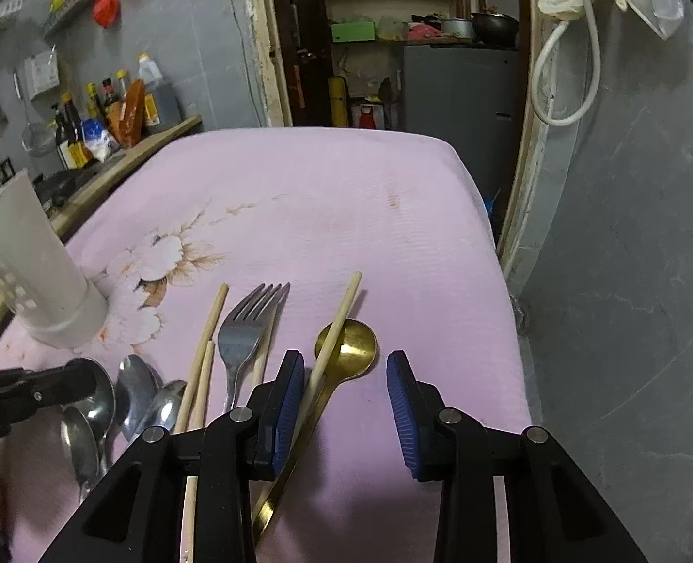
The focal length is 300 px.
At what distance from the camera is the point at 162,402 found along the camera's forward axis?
127mm

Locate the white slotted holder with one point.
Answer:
(35,273)

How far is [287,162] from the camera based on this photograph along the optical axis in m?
0.303

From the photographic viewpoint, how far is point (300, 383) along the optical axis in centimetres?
10.8

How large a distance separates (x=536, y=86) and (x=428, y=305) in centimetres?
61.8

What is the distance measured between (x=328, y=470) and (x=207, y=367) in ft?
0.273

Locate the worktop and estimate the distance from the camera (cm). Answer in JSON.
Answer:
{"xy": [345, 201], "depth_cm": 23.5}

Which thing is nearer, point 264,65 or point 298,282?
point 298,282

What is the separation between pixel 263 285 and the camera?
0.588 feet

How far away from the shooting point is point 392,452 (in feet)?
0.337

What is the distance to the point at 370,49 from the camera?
4.795 feet

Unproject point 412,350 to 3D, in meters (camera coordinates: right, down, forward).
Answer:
(0.031, 0.032, 0.135)

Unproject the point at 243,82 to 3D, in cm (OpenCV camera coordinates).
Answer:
(-26.9, -52.6, 62.3)

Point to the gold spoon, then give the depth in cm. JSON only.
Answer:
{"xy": [347, 344], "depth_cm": 12.6}

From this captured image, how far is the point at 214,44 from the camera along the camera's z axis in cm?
53.5

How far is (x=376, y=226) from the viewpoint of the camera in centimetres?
20.6

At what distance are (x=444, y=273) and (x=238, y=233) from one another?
15.6 cm

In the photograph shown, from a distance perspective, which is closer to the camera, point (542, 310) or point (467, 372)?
point (467, 372)

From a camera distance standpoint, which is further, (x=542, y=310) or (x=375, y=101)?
(x=375, y=101)

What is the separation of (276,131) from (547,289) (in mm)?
884

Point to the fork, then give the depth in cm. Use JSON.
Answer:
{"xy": [248, 332], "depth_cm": 14.0}
